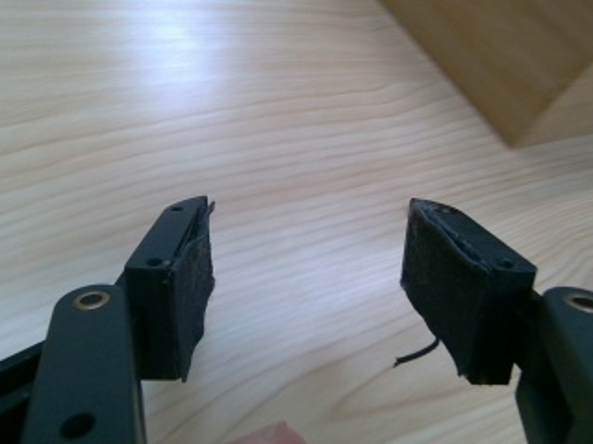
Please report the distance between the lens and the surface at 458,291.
about 3.2 inches
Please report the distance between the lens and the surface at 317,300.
about 5.3 inches
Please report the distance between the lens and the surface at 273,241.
about 5.7 inches
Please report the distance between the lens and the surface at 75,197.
about 5.2 inches
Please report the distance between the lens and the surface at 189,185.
about 5.8 inches
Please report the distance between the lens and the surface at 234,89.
about 7.2 inches
